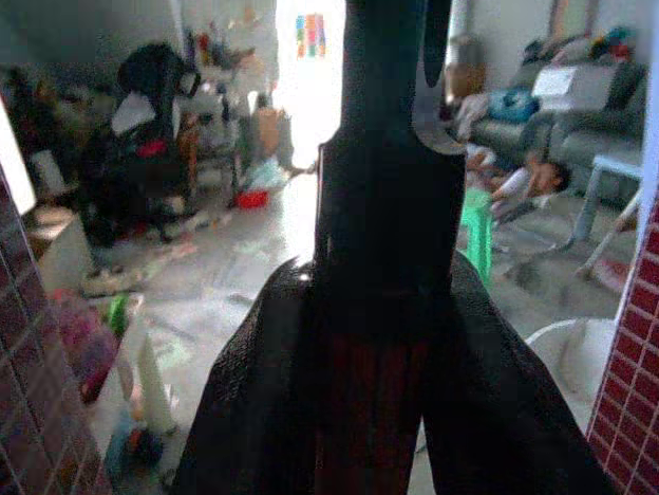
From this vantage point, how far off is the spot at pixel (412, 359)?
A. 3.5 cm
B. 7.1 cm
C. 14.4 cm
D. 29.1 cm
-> B
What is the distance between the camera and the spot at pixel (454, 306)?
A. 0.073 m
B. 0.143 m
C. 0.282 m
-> A
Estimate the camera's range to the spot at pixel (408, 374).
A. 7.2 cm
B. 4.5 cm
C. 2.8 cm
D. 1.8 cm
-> A
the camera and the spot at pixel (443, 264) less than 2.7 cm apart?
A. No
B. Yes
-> A
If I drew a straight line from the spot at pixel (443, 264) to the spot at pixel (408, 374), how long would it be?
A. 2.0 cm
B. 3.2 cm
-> A
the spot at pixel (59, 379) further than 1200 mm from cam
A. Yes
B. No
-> B
